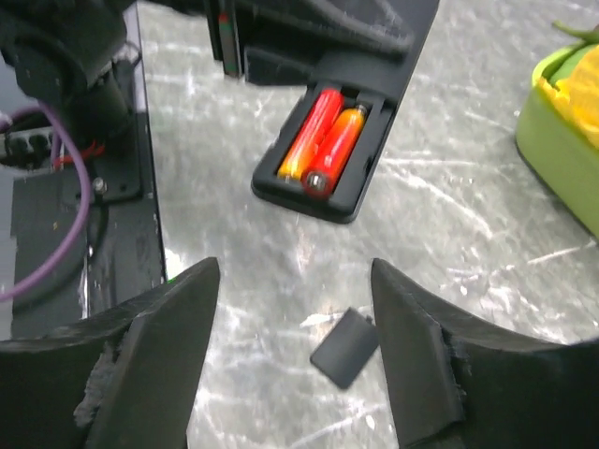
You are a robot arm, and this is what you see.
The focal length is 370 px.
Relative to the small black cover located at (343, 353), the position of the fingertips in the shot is higher.
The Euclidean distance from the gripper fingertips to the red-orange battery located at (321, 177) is 4.8 cm.
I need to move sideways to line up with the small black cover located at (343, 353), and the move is 3.5 cm to the right.
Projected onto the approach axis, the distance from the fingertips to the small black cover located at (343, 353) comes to 2.8 cm.
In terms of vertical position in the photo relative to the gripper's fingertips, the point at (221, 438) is further down.
